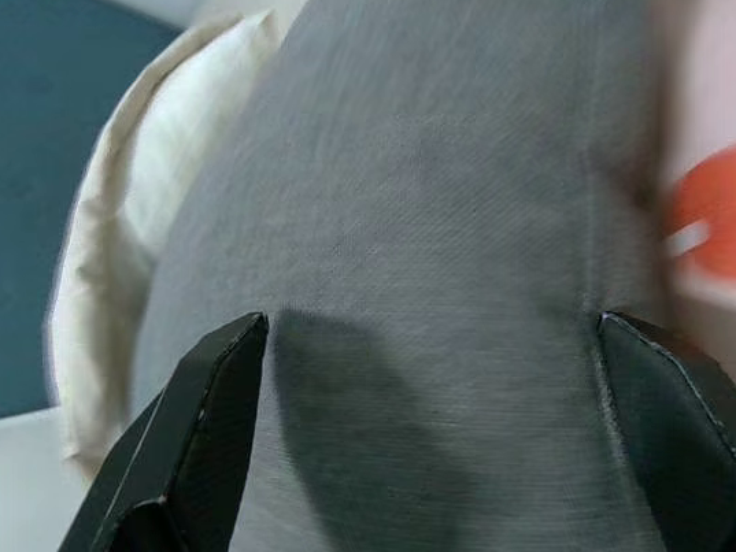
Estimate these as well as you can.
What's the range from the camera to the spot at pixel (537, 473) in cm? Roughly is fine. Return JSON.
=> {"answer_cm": 9}
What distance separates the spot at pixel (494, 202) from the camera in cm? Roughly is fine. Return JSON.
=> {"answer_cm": 11}
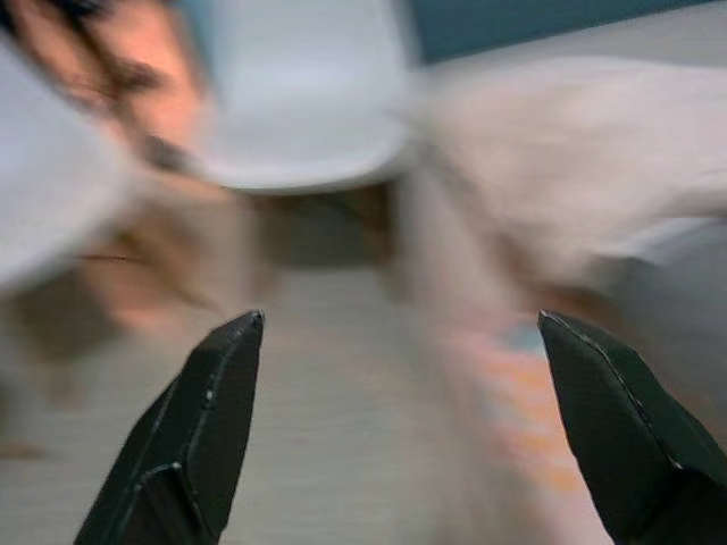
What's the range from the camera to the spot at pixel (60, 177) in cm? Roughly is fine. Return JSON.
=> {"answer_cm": 83}
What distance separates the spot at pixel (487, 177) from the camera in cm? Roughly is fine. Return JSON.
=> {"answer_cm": 53}
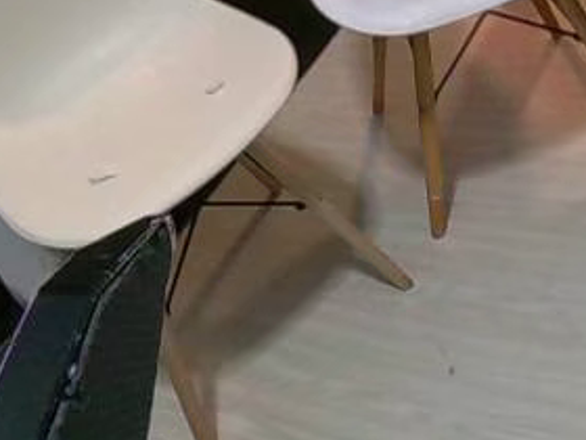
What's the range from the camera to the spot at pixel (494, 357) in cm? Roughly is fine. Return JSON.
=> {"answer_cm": 104}
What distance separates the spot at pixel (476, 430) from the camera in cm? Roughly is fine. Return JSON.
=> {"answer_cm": 99}
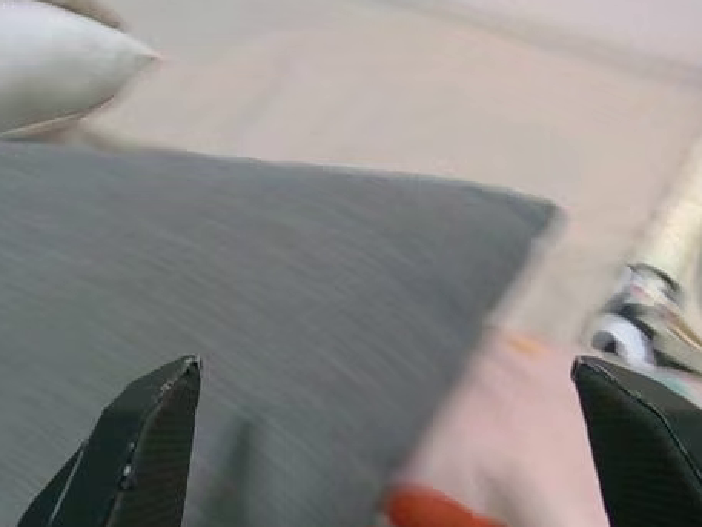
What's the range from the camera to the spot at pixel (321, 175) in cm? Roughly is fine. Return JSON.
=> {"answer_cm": 26}
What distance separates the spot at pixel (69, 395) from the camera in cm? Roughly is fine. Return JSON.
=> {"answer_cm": 17}
